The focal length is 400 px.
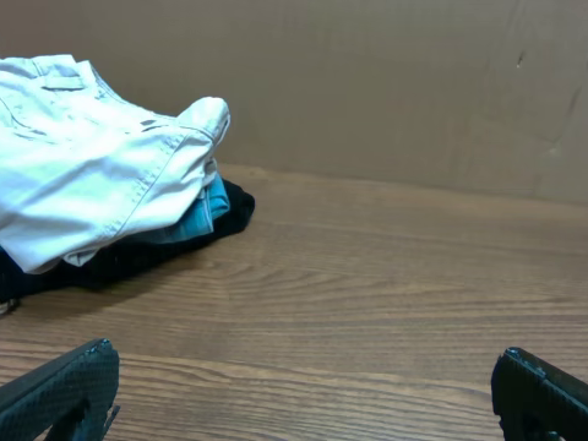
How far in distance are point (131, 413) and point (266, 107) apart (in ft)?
1.430

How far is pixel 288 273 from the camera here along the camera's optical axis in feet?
1.306

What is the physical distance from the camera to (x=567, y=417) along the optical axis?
0.068 metres

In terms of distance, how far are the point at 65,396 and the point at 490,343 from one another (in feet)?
1.138

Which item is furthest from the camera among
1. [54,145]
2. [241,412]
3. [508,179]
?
[508,179]

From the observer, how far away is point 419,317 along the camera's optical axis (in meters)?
0.360

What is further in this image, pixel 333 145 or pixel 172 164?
pixel 333 145

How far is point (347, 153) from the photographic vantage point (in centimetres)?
60.6

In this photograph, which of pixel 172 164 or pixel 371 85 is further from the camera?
pixel 371 85

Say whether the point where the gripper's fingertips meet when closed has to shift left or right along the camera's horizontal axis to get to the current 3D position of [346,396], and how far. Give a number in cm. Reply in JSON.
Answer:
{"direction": "right", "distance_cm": 3.5}

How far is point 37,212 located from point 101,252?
7.0 centimetres

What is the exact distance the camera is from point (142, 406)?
26.3 centimetres

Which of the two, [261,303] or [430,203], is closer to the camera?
[261,303]

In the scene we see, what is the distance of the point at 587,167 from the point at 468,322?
0.424 metres

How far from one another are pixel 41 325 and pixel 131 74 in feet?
1.256

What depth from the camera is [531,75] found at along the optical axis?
0.543 metres

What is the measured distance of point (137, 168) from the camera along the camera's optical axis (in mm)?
312

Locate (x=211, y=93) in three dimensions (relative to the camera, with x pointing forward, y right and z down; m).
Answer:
(0.573, -0.118, -0.181)

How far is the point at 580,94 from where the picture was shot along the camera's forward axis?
55.3cm

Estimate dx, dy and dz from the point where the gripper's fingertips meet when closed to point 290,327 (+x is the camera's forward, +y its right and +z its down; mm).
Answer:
(240, -5, 56)

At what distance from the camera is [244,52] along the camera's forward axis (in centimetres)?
54.4

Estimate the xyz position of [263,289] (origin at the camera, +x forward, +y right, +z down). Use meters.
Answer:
(0.374, -0.028, 0.065)

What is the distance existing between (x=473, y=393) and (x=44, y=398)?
0.991ft

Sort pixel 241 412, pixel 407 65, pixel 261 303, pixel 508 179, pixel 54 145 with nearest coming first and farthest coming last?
1. pixel 241 412
2. pixel 54 145
3. pixel 261 303
4. pixel 407 65
5. pixel 508 179

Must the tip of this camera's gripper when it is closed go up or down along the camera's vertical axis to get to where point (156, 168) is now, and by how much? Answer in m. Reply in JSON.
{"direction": "up", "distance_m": 0.075}

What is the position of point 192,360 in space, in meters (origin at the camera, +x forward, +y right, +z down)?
(0.297, -0.075, 0.104)

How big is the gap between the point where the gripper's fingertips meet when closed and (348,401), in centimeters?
21.0
